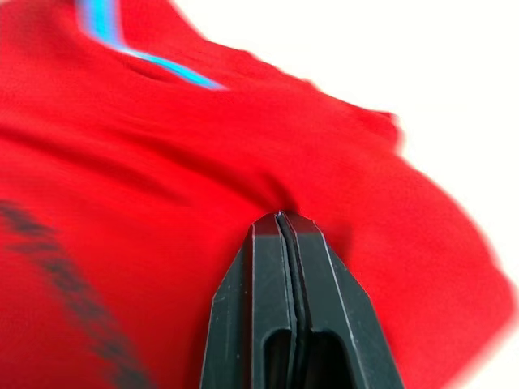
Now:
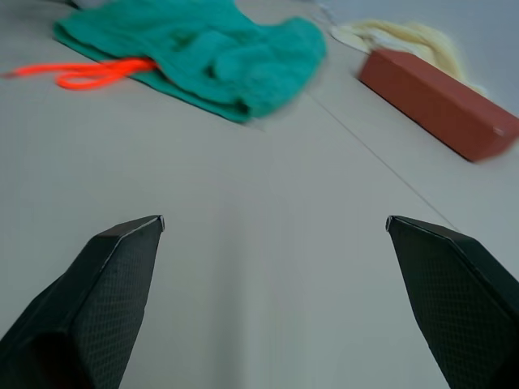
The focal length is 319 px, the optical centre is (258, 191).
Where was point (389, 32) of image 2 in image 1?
out of view
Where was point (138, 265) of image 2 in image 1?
on the gripper
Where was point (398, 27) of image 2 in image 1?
out of view
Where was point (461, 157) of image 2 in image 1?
out of view
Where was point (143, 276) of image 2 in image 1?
on the gripper
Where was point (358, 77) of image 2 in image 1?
out of view
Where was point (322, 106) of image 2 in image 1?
out of view
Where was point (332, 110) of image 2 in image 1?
out of view
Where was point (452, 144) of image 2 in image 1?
out of view
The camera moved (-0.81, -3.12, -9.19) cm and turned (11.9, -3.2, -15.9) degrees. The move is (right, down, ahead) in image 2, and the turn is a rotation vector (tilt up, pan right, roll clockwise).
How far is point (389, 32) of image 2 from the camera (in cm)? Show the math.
In image 1: out of view, so can't triangulate
Estimated depth ≈ 68.5 cm
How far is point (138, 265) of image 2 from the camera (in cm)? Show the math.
In image 1: it moves with the camera, so can't triangulate
Estimated depth ≈ 8.1 cm
